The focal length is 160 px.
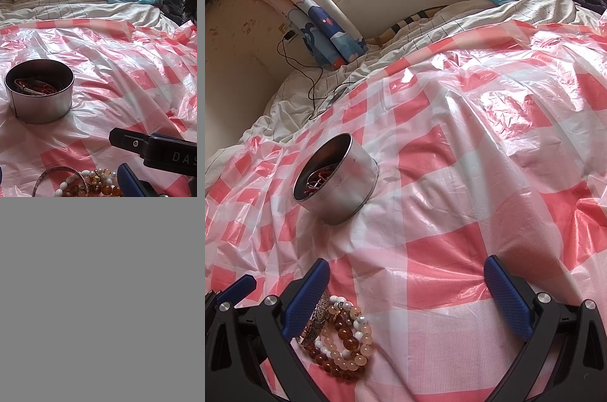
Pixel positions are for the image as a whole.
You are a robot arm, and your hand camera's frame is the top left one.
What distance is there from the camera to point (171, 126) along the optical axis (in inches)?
9.05

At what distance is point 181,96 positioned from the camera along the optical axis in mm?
329

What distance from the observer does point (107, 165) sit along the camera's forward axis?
0.18m

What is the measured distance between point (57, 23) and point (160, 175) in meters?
0.48

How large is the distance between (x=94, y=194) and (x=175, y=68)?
1.288ft

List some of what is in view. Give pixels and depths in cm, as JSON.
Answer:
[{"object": "round tin", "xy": [41, 106], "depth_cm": 18.8}]

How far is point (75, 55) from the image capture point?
35.1 centimetres

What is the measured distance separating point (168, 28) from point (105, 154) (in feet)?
2.92

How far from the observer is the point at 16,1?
685 mm

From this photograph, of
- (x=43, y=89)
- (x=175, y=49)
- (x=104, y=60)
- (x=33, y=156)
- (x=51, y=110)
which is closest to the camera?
(x=33, y=156)

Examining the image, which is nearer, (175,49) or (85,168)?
(85,168)

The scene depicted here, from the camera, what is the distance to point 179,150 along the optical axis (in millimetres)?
91

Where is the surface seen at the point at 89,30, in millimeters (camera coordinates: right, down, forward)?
(-20, -219, 479)

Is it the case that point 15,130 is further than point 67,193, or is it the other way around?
point 15,130

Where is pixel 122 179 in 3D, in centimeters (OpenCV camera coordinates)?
(2.0, 5.6, 10.1)

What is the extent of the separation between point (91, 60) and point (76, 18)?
41.0 centimetres

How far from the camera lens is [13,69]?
214 mm

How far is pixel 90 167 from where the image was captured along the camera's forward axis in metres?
0.17
